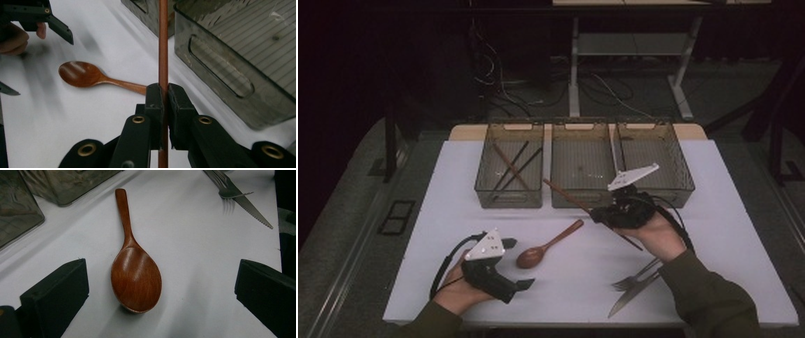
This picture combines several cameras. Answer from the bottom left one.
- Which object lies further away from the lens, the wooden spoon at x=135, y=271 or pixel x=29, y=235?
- Pixel x=29, y=235
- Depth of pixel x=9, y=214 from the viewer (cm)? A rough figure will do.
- 14 centimetres
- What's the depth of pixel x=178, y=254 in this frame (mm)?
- 163 millimetres
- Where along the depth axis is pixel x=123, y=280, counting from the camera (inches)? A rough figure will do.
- 5 inches
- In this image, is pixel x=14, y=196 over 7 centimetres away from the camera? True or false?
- True
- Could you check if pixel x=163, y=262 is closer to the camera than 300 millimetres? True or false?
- True
